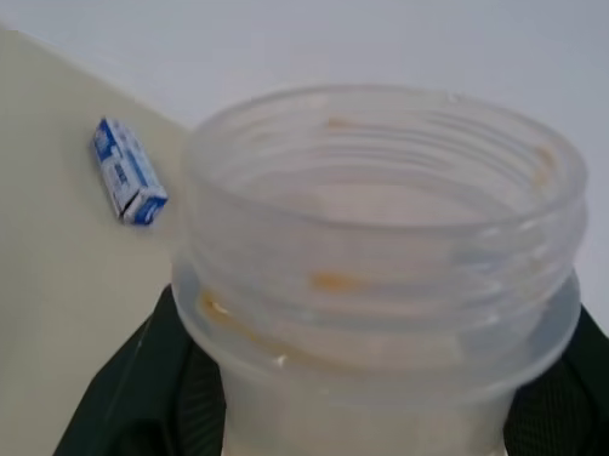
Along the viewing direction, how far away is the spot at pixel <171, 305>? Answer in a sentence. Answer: The spot at pixel <171, 305> appears at a camera distance of 0.074 metres.
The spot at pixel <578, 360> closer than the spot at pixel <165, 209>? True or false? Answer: true
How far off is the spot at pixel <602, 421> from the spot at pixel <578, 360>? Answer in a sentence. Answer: Taking depth into account, the spot at pixel <578, 360> and the spot at pixel <602, 421> are 0.009 metres apart.
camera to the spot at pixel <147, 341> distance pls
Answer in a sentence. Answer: The z-distance from the camera to the spot at pixel <147, 341> is 0.068 metres.
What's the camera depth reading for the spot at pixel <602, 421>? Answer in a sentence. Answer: The camera sees the spot at pixel <602, 421> at a depth of 0.059 metres.
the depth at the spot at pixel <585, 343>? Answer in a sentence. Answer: The spot at pixel <585, 343> is at a depth of 0.067 metres.
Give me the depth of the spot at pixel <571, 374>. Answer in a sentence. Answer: The depth of the spot at pixel <571, 374> is 0.064 metres.
